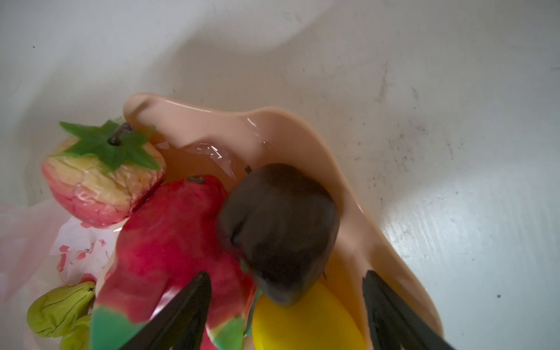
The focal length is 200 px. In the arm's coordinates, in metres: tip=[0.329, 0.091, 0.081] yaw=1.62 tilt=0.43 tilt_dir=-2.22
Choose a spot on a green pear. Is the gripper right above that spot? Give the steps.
Green pear: pixel (60, 308)
Where the gripper would land: (312, 222)
Offset right in the picture ≈ -0.365 m
Offset up in the picture ≈ -0.174 m
Picture right, in the arm's axes = (cos(yaw), sin(yaw)) = (cos(1.62), sin(1.62)) = (-0.049, 0.999)
Picture up, in the arm's axes = (-sin(yaw), cos(yaw)) = (-0.999, -0.049)
Move = offset right * picture right + offset up * picture up = -0.365 * (-0.049, 0.999) + (-0.174) * (-0.999, -0.049) = (0.192, -0.356) m
Goal = tip + move = (0.329, 0.091) + (0.192, -0.356) = (0.521, -0.265) m
Length of the move = sqrt(0.192^2 + (-0.356)^2) = 0.404 m
Lined up (within 0.02 m)? 0.404 >= 0.02, so no
